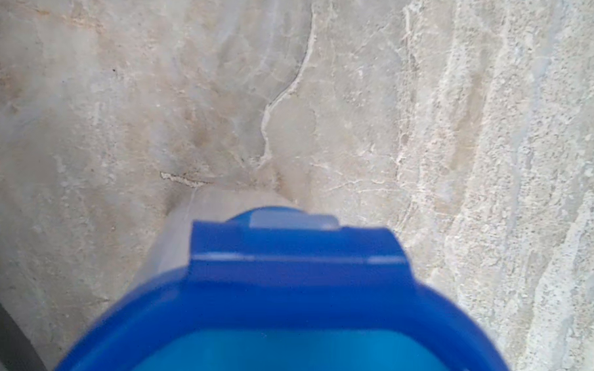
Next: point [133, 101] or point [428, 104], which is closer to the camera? Point [133, 101] is in front.
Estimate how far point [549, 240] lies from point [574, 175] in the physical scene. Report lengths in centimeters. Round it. Estimated: 3 centimetres.
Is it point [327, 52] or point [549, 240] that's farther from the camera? Point [549, 240], by depth.
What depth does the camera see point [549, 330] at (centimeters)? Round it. I'd say 25 centimetres.
